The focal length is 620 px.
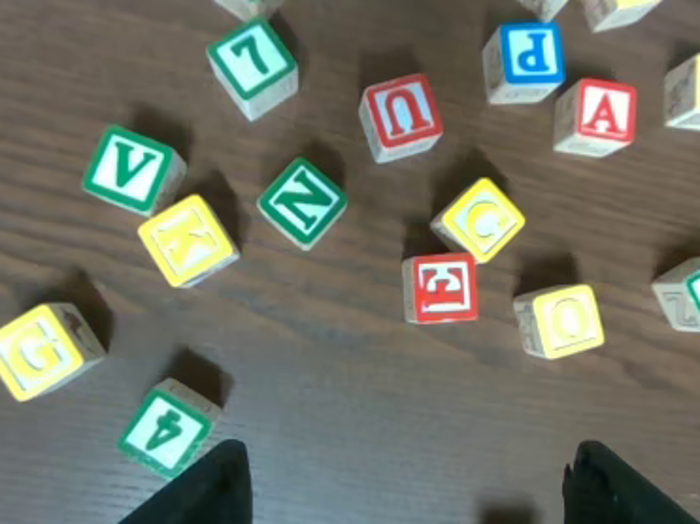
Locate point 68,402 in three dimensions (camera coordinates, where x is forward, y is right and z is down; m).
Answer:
(0.291, -0.127, 0.064)

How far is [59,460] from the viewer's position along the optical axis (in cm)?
28.9

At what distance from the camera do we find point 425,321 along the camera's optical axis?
10.79 inches

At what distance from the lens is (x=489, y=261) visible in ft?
1.011

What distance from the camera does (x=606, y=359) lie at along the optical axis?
0.309 m

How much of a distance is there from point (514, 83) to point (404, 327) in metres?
0.129

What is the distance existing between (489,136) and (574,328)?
10.7 centimetres

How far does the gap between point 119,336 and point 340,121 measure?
0.147m

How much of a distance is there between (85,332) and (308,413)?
4.21 inches

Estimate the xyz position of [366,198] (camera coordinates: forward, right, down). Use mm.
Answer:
(306, 9, -31)

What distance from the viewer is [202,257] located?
26.9 centimetres

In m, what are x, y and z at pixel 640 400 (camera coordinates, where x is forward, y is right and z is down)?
(0.309, 0.153, 0.073)

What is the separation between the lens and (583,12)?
321 mm

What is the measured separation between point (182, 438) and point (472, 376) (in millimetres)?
139

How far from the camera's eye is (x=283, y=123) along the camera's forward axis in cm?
30.6

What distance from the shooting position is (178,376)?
0.968 feet

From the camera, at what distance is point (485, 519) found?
0.300 meters

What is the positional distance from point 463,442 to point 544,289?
0.282ft
